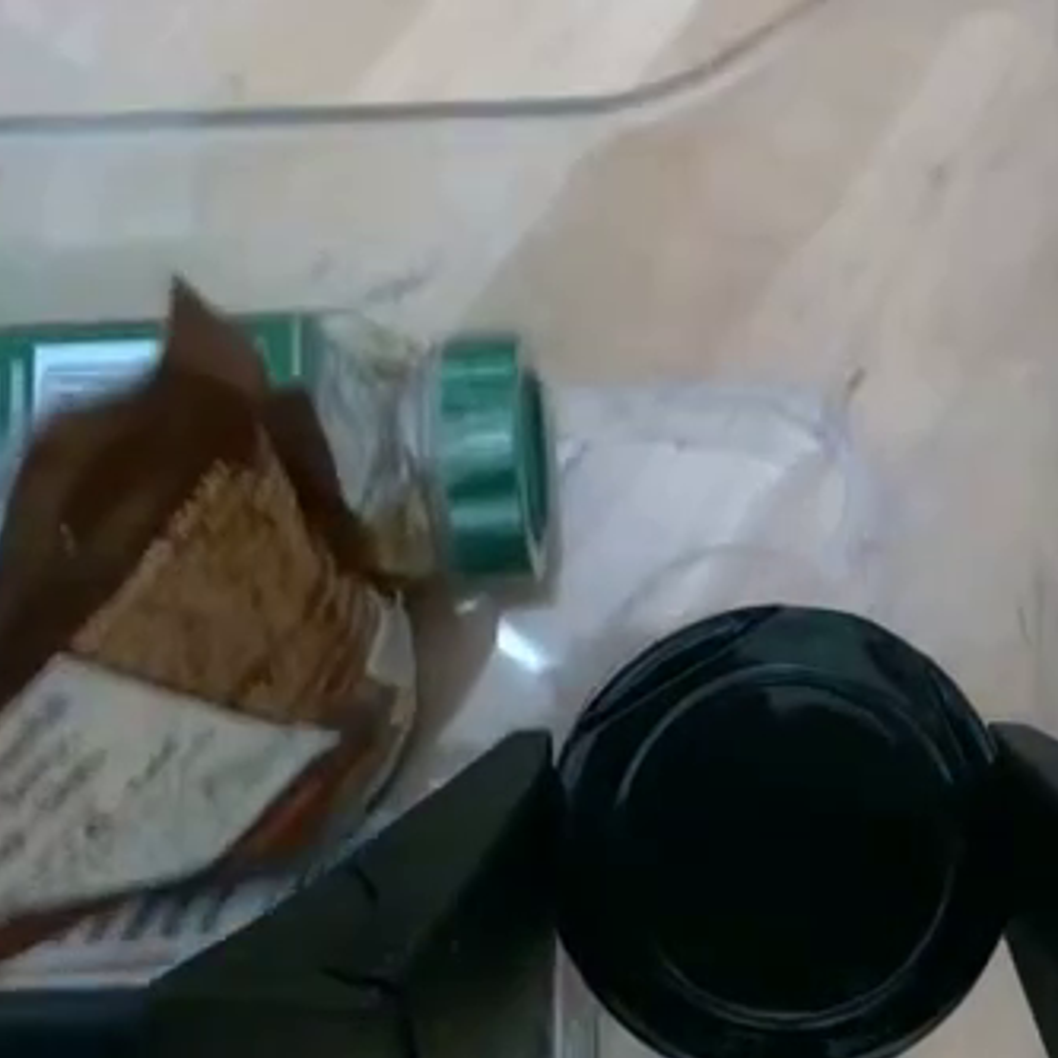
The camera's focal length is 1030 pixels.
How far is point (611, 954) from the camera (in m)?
0.10
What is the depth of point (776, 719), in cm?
9.4
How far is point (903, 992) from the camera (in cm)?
9.3
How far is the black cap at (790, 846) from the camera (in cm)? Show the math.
Physical span ≈ 4.0 cm
Endpoints: (563, 846), (999, 846)
Apparent span = 999 - 563 = 436 px
Depth = focal length * physical span / apparent span = 1030 * 4.0 / 436 = 9.4 cm
